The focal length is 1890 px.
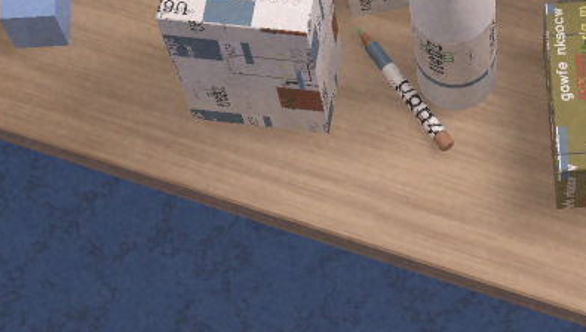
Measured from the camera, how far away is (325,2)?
133.0 cm

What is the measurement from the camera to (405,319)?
206.9cm

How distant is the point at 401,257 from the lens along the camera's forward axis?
137.9cm

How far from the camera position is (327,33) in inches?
53.28
